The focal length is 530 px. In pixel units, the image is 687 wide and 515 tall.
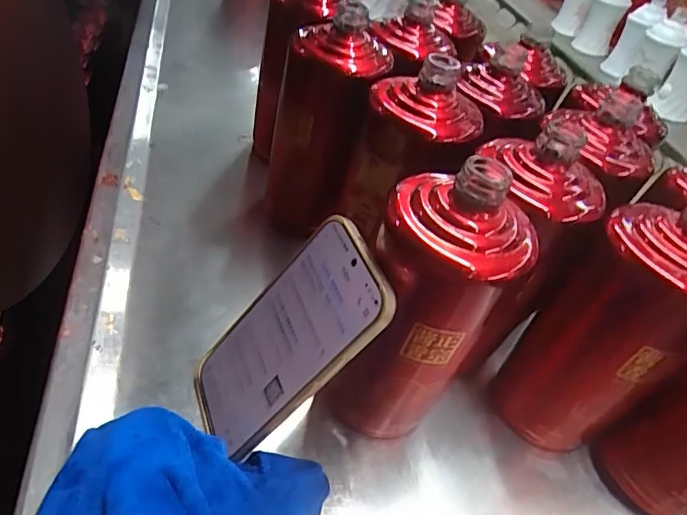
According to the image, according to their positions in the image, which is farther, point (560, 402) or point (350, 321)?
point (560, 402)

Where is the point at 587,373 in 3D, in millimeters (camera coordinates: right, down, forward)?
(152, 73, 349)

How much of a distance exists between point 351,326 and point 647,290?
17.0 cm

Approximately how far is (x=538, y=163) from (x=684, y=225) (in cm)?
8.2

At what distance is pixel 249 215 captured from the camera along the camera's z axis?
20.15 inches

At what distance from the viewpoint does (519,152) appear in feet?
1.119

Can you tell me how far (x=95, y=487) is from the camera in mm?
274

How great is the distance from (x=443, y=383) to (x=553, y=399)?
0.093 meters

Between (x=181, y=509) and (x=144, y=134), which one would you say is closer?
(x=181, y=509)

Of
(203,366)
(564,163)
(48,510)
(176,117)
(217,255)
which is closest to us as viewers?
(48,510)

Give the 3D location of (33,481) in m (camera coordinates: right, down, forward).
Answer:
(-0.176, 0.127, 0.289)

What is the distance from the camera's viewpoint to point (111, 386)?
35.3 centimetres

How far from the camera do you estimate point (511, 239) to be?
0.278 m

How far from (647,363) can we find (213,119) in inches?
35.26

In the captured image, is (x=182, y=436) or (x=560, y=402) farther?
(x=560, y=402)

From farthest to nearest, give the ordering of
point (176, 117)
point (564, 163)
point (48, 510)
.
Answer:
point (176, 117), point (564, 163), point (48, 510)

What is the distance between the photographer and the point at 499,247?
27.1 centimetres

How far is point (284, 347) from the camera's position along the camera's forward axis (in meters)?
0.315

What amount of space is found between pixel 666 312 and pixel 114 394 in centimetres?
34.1

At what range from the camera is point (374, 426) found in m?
0.363

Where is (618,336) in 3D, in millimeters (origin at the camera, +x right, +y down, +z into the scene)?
(162, 47, 331)

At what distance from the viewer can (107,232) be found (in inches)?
17.23

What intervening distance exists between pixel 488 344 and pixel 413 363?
0.121 metres
